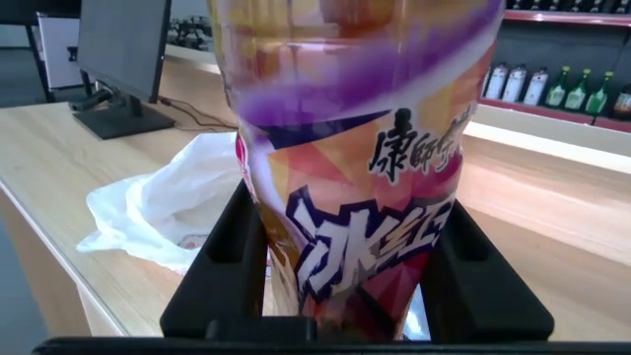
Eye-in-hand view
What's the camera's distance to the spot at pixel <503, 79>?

From the look of it, the spot at pixel <503, 79> is 67.3 inches from the camera.

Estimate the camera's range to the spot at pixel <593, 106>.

The distance from the camera to the spot at pixel <593, 106> is 59.1 inches.

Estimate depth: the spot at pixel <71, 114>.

The camera is separated from the spot at pixel <71, 114> by 32.6 inches.

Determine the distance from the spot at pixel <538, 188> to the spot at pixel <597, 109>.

In the real scene, the spot at pixel <538, 188> and the spot at pixel <597, 109> are separated by 58.6 inches, point to point.

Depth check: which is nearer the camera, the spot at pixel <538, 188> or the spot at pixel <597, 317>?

Measured from the camera, the closer of the spot at pixel <538, 188> and the spot at pixel <597, 317> is the spot at pixel <597, 317>.

